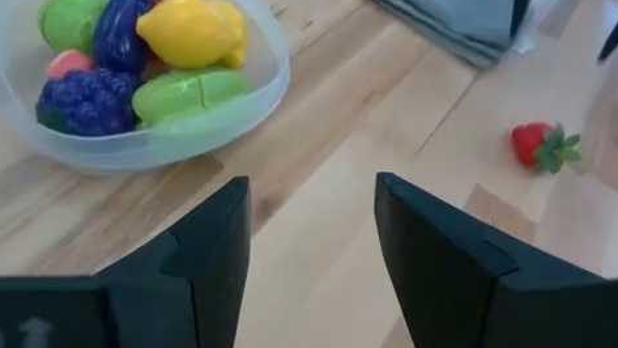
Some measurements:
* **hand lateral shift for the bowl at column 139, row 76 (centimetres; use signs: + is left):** 9.2
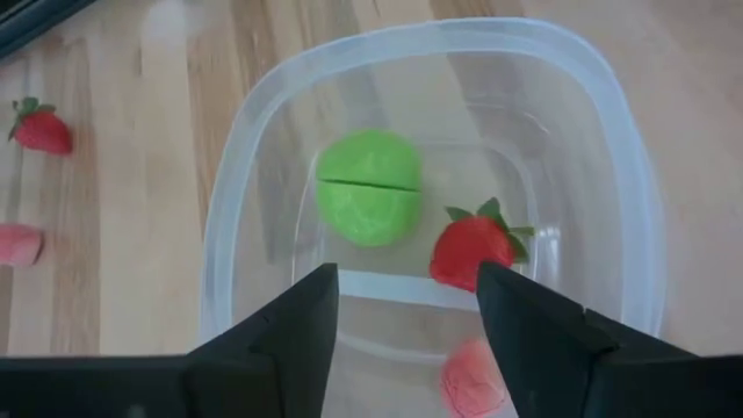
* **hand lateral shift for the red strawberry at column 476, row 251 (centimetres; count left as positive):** -2.9
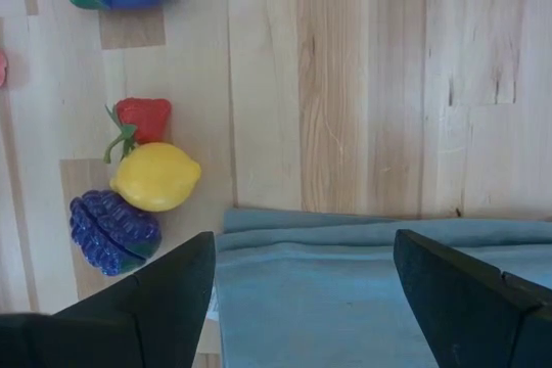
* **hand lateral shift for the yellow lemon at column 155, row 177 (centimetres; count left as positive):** 8.1
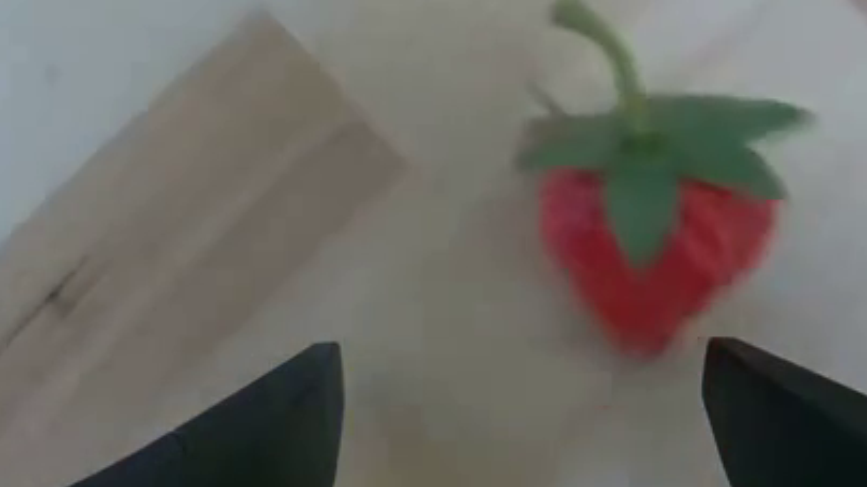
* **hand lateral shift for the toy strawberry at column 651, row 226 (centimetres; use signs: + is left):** -1.5
